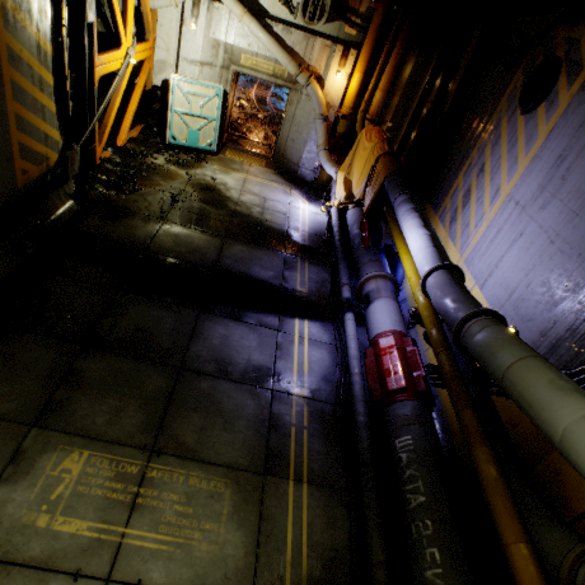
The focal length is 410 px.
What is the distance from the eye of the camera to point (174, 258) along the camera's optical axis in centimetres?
860

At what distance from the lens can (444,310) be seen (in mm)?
5532

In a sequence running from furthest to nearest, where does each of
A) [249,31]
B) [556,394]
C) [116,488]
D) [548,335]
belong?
[249,31] > [548,335] > [116,488] > [556,394]

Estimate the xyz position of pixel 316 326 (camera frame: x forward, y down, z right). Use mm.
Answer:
(8185, 706, 449)

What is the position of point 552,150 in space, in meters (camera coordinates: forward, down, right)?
(6.36, -2.04, 3.78)

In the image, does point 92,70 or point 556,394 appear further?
point 92,70

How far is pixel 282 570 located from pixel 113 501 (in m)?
2.08

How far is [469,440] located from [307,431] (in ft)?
7.77

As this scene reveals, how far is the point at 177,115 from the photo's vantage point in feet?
43.1

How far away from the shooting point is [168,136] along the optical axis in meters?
13.3

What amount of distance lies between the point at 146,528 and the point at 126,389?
1994 millimetres

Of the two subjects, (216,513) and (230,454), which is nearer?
(216,513)

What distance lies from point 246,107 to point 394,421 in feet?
57.3

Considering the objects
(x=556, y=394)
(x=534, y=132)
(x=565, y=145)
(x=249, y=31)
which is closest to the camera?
(x=556, y=394)

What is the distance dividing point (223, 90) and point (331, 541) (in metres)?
13.5

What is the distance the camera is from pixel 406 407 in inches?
237

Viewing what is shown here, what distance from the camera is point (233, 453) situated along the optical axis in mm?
5342

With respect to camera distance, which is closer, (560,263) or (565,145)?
(560,263)

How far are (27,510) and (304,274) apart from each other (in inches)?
275

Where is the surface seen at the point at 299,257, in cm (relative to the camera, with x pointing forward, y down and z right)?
(1024, -83, 14)

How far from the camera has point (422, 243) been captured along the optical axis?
6935 millimetres

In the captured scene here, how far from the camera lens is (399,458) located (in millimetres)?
5437

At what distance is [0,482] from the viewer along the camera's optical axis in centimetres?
418
